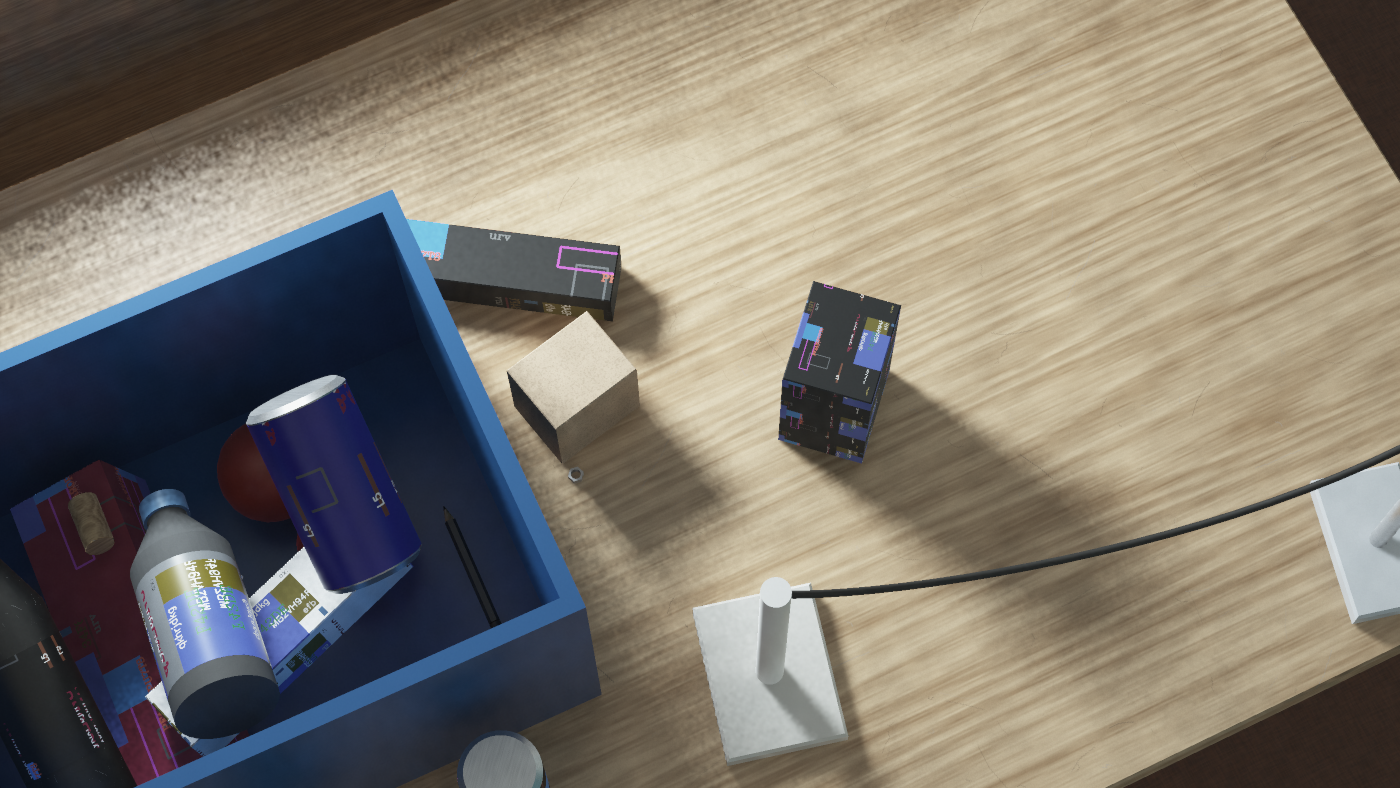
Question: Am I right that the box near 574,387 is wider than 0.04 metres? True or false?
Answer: true

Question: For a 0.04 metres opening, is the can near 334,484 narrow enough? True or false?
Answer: false

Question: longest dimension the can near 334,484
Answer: About 0.13 metres, I think.

